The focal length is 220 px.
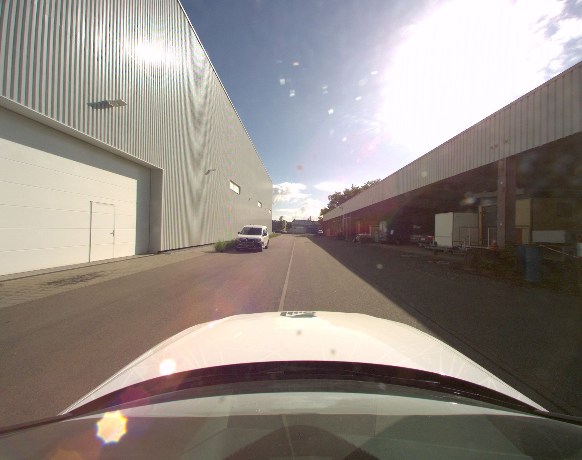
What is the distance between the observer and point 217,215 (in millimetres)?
19487

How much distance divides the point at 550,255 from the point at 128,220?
53.2ft

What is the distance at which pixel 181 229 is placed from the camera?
13502 mm

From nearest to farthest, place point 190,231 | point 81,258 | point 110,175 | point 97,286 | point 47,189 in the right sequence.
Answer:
1. point 97,286
2. point 47,189
3. point 81,258
4. point 110,175
5. point 190,231

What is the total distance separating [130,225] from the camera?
10173 mm

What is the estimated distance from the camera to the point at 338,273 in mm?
7592

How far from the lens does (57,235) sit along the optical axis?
7075 millimetres

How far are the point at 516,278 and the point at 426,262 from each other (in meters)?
3.38

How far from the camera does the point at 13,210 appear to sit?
597 cm

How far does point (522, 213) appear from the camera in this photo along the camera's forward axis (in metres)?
8.88

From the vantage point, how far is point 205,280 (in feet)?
20.6

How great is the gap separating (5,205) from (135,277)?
12.2ft

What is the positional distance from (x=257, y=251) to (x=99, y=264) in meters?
8.02

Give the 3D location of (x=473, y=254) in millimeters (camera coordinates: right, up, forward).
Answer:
(6195, -887, 7566)

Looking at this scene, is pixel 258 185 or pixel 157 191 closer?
pixel 157 191

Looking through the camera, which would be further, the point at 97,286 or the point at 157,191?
the point at 157,191

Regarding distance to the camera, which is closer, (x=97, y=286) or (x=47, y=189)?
(x=97, y=286)

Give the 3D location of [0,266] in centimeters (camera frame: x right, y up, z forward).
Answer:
(-778, -99, 575)

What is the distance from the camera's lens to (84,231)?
314 inches

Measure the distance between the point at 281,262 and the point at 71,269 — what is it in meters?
7.40

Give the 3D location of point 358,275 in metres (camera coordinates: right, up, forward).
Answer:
(2.05, -1.50, 7.05)

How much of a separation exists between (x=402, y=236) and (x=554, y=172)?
389 inches

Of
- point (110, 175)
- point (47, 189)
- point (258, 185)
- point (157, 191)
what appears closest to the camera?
point (47, 189)
